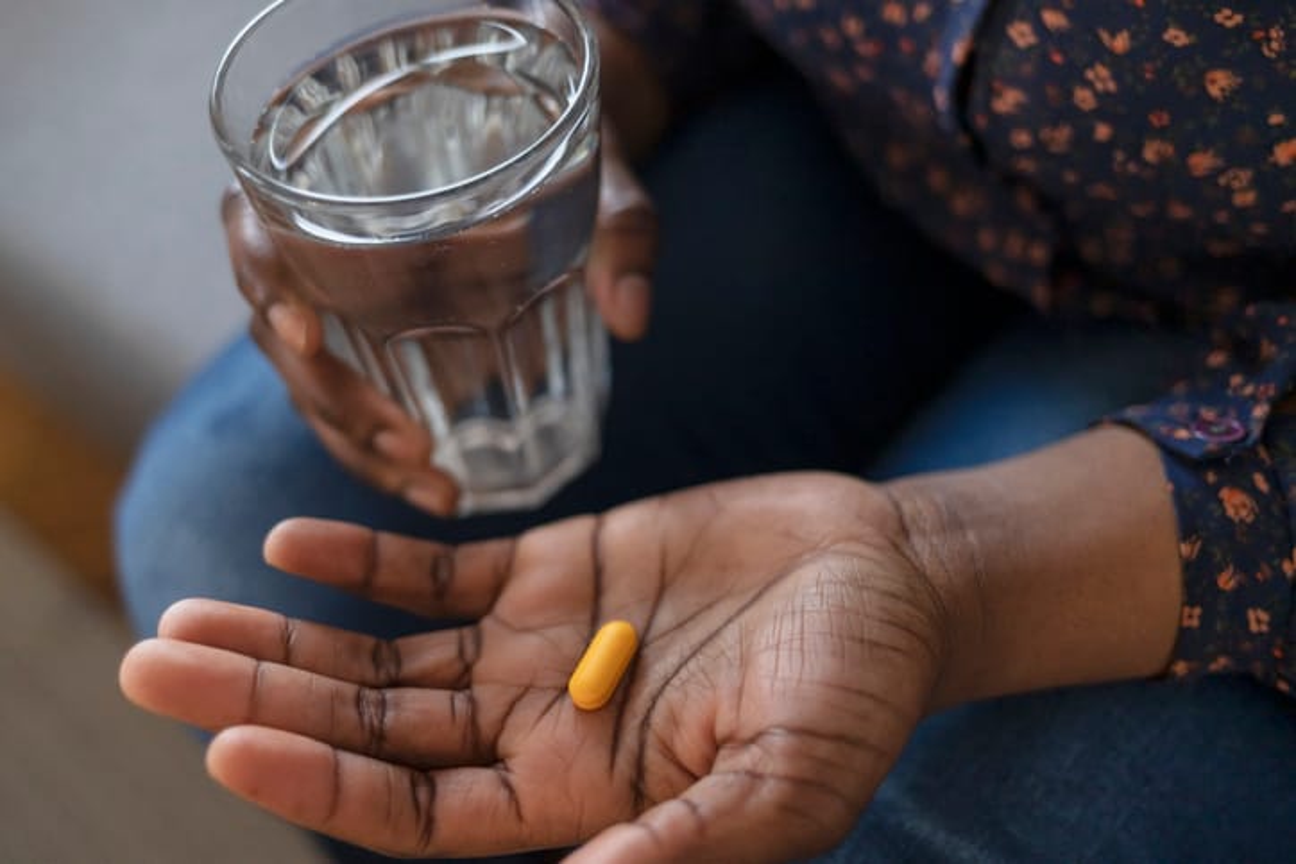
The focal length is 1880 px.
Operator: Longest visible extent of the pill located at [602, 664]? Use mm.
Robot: Somewhere around 19 millimeters.
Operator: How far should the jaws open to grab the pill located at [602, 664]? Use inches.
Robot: 0.3 inches, roughly.
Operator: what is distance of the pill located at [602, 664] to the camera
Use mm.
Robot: 365 millimeters.
